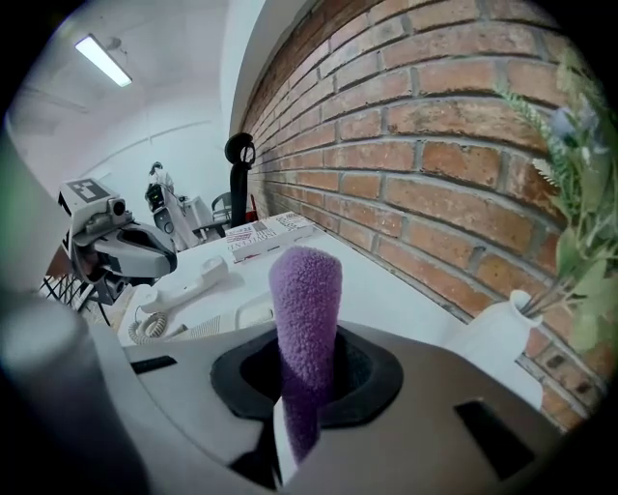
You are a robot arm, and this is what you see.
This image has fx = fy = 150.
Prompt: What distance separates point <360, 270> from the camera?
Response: Around 0.293 metres.

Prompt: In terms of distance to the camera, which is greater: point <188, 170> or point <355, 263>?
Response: Point <188, 170> sits farther back.

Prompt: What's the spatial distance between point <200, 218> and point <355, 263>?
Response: About 3.241 metres.

